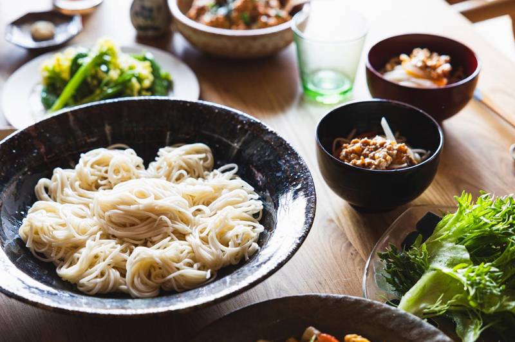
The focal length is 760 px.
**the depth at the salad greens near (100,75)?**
93.1 centimetres

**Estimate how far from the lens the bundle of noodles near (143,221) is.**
70.0 centimetres

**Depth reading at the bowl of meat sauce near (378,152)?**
74.0 centimetres

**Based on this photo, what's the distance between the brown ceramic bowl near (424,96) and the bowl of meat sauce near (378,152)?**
12.3 centimetres

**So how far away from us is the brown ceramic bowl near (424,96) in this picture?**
82.5 centimetres

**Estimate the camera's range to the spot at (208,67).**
101.9 centimetres

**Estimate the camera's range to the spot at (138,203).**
69.8 centimetres

